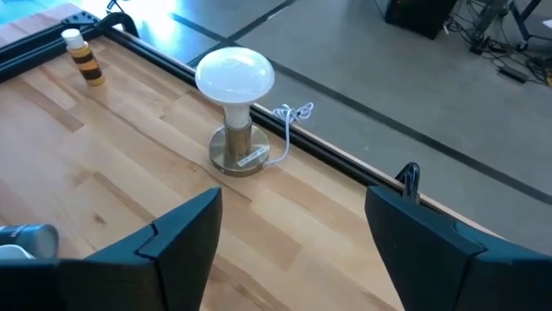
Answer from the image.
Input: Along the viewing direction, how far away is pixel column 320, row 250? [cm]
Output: Looking through the camera, pixel column 320, row 250 is about 38.1 cm away.
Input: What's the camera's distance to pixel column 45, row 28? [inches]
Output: Pixel column 45, row 28 has a depth from the camera of 24.3 in.
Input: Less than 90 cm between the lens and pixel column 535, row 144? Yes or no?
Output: No
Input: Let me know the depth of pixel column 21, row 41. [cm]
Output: Relative to the camera, pixel column 21, row 41 sits at a depth of 56.9 cm.
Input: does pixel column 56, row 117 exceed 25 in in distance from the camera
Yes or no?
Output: No
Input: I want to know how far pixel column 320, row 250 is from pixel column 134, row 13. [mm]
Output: The real-world distance between pixel column 320, row 250 and pixel column 134, row 13 is approximately 2553 mm.
